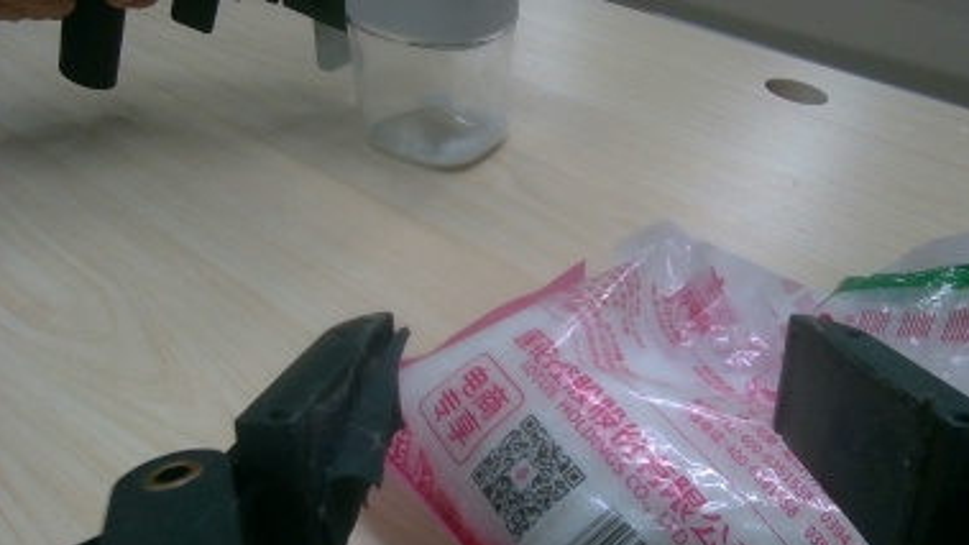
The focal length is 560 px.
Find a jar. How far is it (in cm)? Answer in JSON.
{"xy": [430, 44], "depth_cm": 26.6}
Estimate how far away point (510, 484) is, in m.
0.13
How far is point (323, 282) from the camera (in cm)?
23.6
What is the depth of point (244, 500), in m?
0.06
